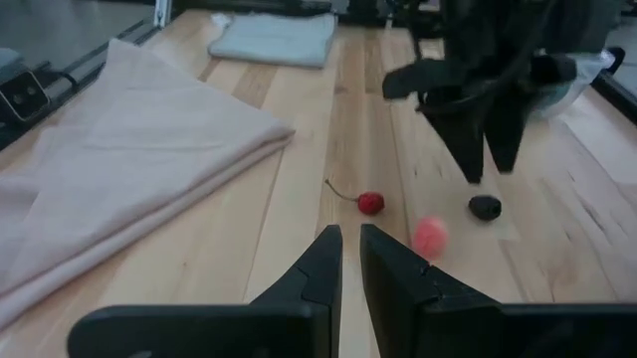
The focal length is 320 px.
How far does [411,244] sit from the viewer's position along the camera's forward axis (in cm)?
26.0

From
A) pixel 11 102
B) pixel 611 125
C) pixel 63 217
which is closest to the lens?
pixel 63 217

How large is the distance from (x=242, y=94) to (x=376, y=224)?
0.255 meters

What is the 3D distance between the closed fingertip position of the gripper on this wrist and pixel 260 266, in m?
0.146

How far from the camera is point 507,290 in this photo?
23.4 centimetres

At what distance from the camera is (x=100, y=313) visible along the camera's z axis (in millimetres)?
35

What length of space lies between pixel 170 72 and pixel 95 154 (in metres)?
0.173

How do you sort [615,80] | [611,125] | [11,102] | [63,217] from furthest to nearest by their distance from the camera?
[615,80], [611,125], [11,102], [63,217]

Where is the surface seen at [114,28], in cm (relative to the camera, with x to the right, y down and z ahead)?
(-35.7, -26.5, 55.5)

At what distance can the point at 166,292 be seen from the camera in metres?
0.218

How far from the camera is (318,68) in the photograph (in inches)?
19.19

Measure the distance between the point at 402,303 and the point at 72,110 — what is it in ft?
1.407

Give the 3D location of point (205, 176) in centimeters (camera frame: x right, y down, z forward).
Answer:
(-10.3, -0.4, 28.9)

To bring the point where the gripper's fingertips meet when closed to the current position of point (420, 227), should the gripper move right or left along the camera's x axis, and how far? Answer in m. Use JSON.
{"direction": "right", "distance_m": 0.067}

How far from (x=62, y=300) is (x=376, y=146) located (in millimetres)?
296

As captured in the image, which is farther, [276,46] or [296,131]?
[276,46]

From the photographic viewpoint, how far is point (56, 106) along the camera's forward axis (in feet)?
1.205

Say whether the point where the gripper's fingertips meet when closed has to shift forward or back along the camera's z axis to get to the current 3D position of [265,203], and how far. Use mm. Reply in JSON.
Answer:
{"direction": "forward", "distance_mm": 174}

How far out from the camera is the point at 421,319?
59 millimetres

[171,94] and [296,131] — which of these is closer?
[296,131]

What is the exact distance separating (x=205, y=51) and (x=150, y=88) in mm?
139

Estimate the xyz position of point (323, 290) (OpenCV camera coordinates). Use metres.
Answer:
(0.001, 0.022, 0.063)

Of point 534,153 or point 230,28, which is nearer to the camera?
point 534,153

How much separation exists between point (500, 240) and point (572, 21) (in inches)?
6.50

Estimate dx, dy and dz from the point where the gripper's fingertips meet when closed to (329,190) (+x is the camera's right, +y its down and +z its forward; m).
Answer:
(-0.002, -0.010, 0.190)

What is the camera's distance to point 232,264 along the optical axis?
0.237 m

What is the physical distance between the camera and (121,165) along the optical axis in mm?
297
